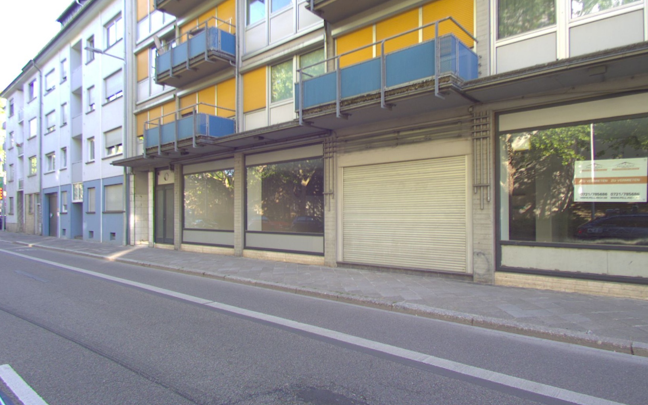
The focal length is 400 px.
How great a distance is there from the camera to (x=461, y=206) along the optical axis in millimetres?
8356

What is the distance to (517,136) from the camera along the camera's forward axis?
7.98 meters

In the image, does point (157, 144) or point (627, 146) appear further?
point (157, 144)

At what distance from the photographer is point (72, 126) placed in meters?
24.5

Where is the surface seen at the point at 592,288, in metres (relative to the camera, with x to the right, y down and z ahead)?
(4.58, 1.44, 6.83)

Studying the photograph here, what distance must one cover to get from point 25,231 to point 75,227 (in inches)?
436

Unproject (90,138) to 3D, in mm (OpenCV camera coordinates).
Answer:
(-13101, -3482, 22037)

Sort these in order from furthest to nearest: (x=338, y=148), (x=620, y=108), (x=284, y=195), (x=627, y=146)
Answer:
(x=284, y=195) > (x=627, y=146) > (x=338, y=148) > (x=620, y=108)

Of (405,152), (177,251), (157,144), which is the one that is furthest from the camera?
(177,251)

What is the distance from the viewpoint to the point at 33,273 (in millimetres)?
10978

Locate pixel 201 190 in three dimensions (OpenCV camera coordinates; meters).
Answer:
(-5.10, -0.48, 16.41)

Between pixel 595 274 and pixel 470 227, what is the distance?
2.25 m

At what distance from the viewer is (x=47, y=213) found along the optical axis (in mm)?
28439

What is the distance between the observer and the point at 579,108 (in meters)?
7.04

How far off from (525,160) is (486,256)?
18.6 ft

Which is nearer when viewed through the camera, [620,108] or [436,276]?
[620,108]

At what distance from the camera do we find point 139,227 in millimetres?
18427

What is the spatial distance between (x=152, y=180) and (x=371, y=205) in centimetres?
1135

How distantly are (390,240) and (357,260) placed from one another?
109 cm

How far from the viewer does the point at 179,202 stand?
15.7 m

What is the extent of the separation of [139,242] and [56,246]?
556 centimetres

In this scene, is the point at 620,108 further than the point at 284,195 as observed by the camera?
No

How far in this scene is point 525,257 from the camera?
7.57 metres
